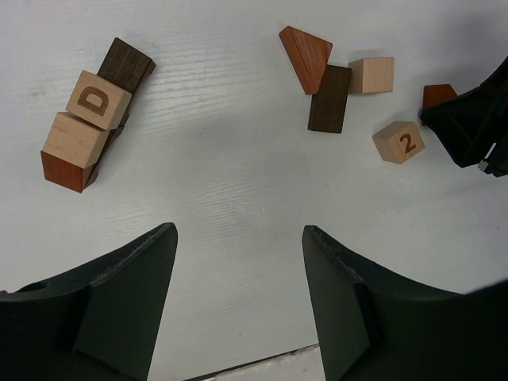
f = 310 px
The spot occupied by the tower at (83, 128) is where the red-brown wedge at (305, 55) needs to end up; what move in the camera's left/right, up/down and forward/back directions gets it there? left 160 millimetres, down 69 millimetres, back 43 millimetres
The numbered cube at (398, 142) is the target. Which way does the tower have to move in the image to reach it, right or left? right
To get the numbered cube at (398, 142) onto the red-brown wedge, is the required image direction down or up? up
